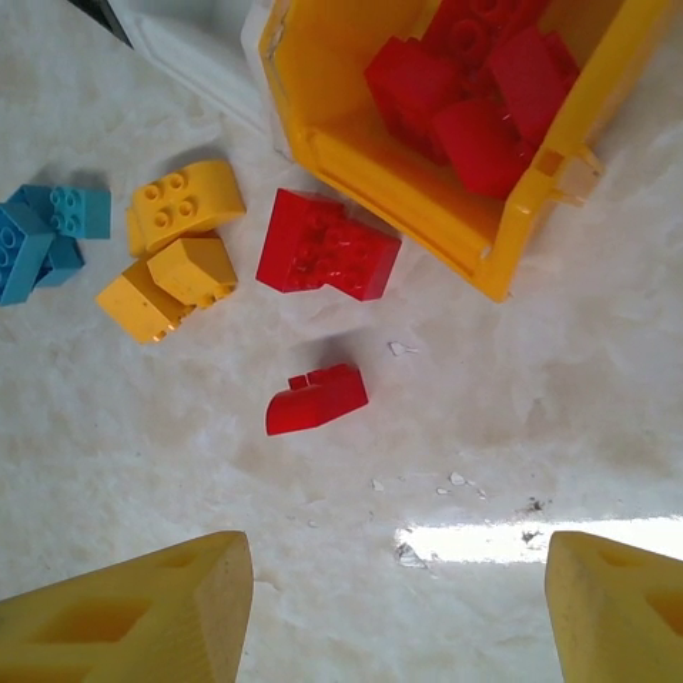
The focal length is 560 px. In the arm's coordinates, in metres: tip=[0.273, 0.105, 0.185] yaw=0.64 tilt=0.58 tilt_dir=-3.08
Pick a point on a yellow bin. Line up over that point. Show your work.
Yellow bin: pixel (317, 47)
Going straight down, the gripper lands at: (590, 375)
Offset right in the picture ≈ -0.096 m
Offset up in the picture ≈ 0.132 m
Picture right, in the arm's axes = (cos(yaw), sin(yaw)) = (cos(0.64), sin(0.64)) = (0.802, 0.597)
Picture up, in the arm's axes = (-sin(yaw), cos(yaw)) = (-0.597, 0.802)
Move = offset right × picture right + offset up × picture up = -0.096 × (0.802, 0.597) + 0.132 × (-0.597, 0.802) = (-0.156, 0.049) m
Goal = tip + move = (0.273, 0.105) + (-0.156, 0.049) = (0.117, 0.154) m
Distance to move = √((-0.156)² + 0.049²) = 0.164 m
Lined up before the move (within 0.02 m)? 0.164 ≥ 0.02, so no
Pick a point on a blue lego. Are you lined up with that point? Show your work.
Blue lego: pixel (19, 240)
Going straight down, the gripper lands at: (590, 375)
Offset right in the picture ≈ -0.347 m
Offset up in the picture ≈ 0.066 m
Picture right, in the arm's axes = (cos(yaw), sin(yaw)) = (cos(0.64), sin(0.64)) = (0.802, 0.597)
Picture up, in the arm's axes = (-sin(yaw), cos(yaw)) = (-0.597, 0.802)
Move = offset right × picture right + offset up × picture up = -0.347 × (0.802, 0.597) + 0.066 × (-0.597, 0.802) = (-0.318, -0.154) m
Goal = tip + move = (0.273, 0.105) + (-0.318, -0.154) = (-0.045, -0.049) m
Distance to move = √((-0.318)² + (-0.154)²) = 0.353 m
Lined up (within 0.02 m)? 0.353 ≥ 0.02, so no
